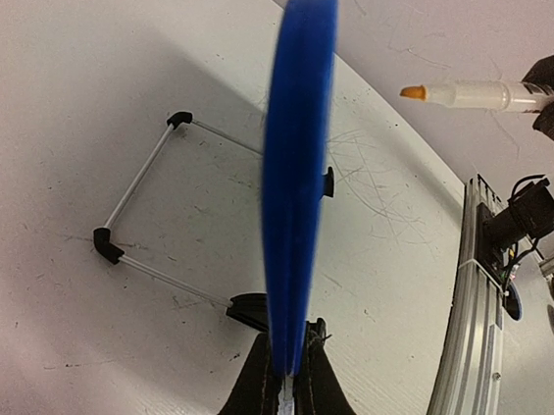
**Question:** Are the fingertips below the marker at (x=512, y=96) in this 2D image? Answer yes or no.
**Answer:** Yes.

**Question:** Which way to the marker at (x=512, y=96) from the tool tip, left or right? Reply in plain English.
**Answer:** My answer: right.

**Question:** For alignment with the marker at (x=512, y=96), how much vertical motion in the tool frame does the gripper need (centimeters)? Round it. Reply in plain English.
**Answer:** Roughly 7 centimetres up.

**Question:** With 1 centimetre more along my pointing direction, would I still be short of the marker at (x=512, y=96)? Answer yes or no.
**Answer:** Yes.

